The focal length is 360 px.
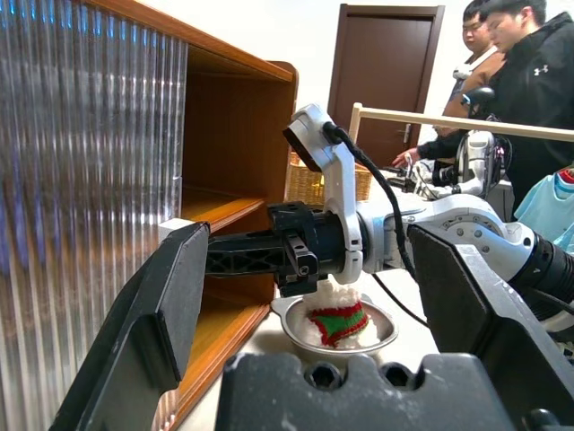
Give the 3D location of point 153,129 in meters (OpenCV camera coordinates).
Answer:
(-0.071, -0.047, 0.189)

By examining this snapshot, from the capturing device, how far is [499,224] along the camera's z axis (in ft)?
0.850

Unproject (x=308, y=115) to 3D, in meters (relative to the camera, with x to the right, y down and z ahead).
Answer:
(0.013, -0.066, 0.229)

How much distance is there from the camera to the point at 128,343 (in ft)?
0.216

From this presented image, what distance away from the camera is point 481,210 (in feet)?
0.843

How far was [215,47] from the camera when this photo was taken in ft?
0.723

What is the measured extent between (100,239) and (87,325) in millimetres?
42

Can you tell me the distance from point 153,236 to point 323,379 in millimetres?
163

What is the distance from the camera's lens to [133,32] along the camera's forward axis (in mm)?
163

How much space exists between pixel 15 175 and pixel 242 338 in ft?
0.959

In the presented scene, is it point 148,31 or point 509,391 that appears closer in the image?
point 509,391

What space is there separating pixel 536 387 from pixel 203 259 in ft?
0.276

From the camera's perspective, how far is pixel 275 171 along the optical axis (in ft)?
1.214

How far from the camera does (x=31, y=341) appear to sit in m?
0.146

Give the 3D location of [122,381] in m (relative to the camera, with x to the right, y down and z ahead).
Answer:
(-0.030, 0.029, 0.064)

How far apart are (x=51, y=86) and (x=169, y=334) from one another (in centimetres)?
11.7

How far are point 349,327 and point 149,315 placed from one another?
0.333m

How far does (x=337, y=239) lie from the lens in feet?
0.808

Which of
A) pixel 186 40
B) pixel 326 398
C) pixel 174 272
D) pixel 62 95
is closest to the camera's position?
pixel 326 398

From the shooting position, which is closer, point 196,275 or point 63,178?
point 196,275

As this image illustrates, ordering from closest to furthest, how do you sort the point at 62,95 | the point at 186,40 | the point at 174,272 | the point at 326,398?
the point at 326,398, the point at 174,272, the point at 62,95, the point at 186,40

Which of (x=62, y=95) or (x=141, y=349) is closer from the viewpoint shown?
(x=141, y=349)

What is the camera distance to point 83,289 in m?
0.166
